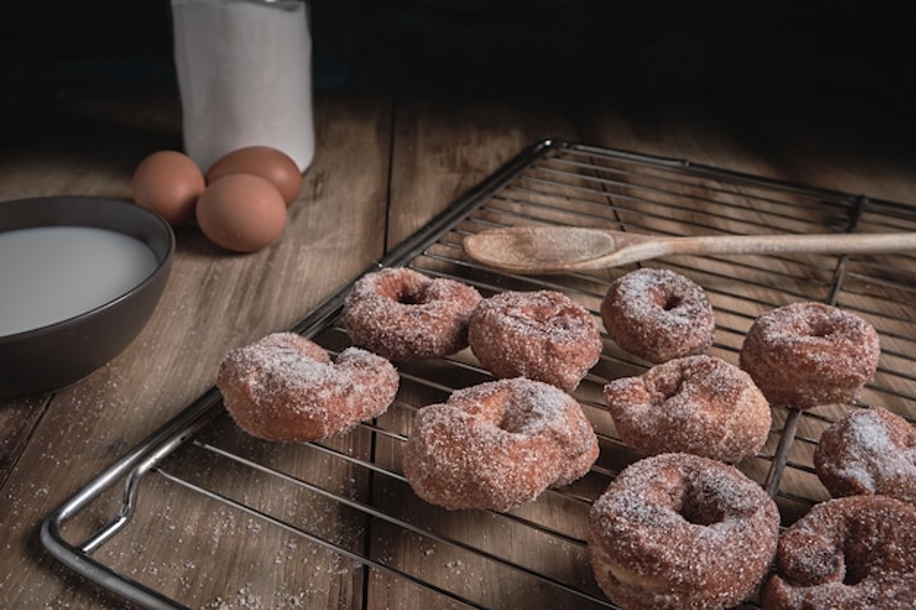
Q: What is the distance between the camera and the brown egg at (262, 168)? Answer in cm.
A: That's 81.3cm.
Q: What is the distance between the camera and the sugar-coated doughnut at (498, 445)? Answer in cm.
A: That's 55.8cm.
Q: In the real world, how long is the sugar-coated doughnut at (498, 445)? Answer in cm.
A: About 7.9cm.
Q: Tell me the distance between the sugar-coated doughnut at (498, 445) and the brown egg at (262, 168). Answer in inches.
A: 12.6in or so.
